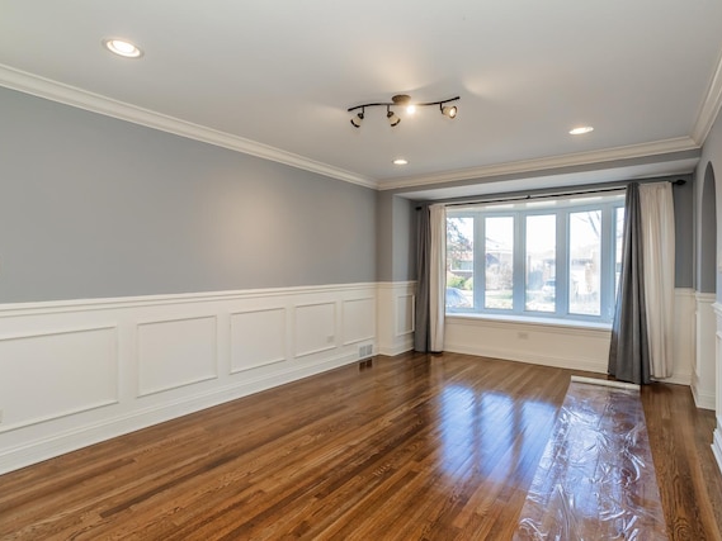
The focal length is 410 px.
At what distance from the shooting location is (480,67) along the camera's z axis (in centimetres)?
243

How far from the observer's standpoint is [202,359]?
144 inches

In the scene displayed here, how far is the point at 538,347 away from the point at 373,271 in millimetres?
2411

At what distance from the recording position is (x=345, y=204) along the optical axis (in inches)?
208

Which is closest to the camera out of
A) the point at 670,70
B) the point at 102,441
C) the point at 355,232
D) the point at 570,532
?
the point at 570,532

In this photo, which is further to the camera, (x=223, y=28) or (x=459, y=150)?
(x=459, y=150)

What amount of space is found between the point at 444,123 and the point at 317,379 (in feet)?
9.68

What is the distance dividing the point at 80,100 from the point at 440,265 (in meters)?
4.50

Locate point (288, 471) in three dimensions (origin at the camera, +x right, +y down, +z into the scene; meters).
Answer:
(-0.45, 1.26, 2.56)

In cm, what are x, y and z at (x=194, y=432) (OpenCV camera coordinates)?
(-128, 125, 315)

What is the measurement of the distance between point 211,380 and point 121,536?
1.82 metres

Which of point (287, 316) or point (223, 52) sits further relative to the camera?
point (287, 316)

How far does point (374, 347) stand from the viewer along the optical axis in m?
5.82

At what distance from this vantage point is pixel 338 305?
204 inches

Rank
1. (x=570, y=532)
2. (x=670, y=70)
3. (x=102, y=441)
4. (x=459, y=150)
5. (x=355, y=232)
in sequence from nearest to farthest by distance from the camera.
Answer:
(x=570, y=532), (x=670, y=70), (x=102, y=441), (x=459, y=150), (x=355, y=232)

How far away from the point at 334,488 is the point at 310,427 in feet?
2.99

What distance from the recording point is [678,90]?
272cm

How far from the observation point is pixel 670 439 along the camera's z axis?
10.1 feet

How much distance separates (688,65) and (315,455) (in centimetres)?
330

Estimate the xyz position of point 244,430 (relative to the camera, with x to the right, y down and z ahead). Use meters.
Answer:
(-0.91, 1.24, 3.20)

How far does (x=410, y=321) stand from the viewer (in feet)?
20.3

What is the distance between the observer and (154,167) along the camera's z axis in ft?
10.8
